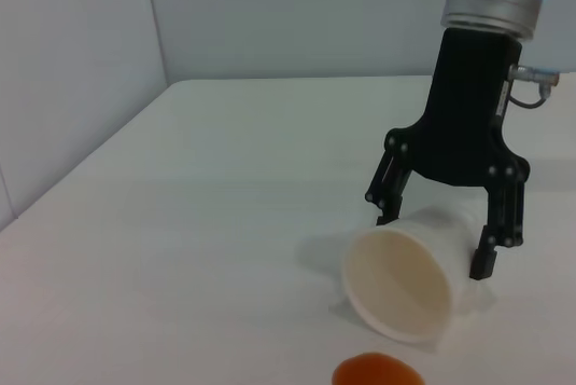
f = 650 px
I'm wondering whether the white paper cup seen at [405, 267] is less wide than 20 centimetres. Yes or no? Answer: Yes.
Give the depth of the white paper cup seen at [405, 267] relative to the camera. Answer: I'd estimate 16.1 inches.
